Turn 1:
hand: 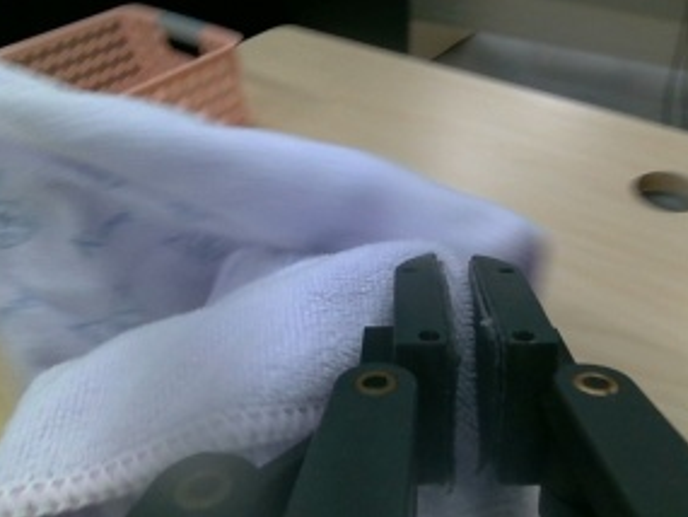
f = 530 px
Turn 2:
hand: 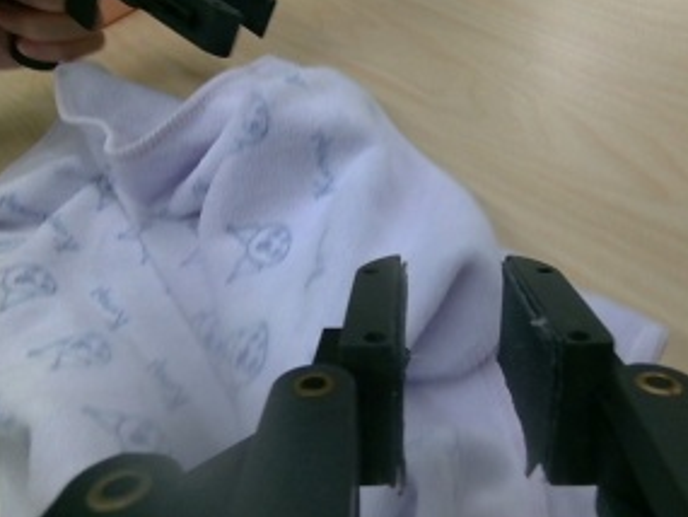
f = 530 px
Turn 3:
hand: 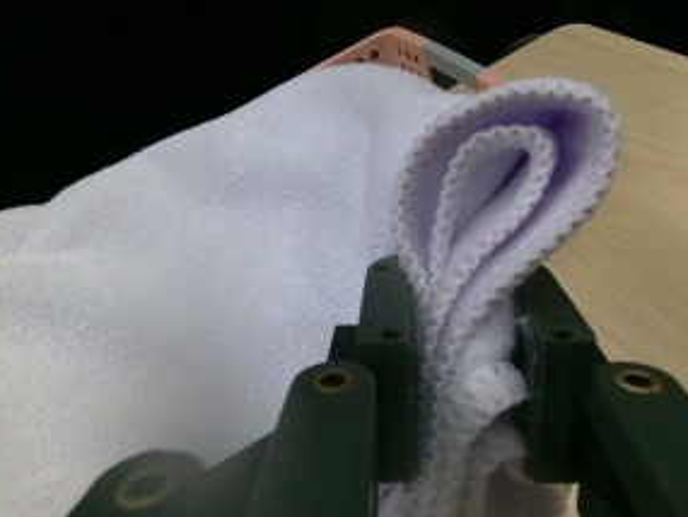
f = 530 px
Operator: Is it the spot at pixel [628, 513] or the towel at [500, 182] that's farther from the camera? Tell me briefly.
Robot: I'd go with the towel at [500, 182].
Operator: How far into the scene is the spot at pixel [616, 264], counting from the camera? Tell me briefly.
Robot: Roughly 0.298 m from the viewpoint.
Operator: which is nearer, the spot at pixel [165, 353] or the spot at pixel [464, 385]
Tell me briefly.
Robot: Closer: the spot at pixel [464, 385]
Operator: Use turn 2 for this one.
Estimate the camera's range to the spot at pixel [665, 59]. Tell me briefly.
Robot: 0.243 m or so.
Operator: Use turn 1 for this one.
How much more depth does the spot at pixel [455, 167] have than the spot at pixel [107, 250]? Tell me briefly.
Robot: Roughly 0.229 m farther from the camera.
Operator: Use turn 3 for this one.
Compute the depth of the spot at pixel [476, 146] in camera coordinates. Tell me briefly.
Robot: It's 0.084 m away.
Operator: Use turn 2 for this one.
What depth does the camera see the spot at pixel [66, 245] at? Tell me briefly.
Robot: Close to 0.253 m.
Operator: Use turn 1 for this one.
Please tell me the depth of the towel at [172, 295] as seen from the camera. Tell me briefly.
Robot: Close to 0.176 m.
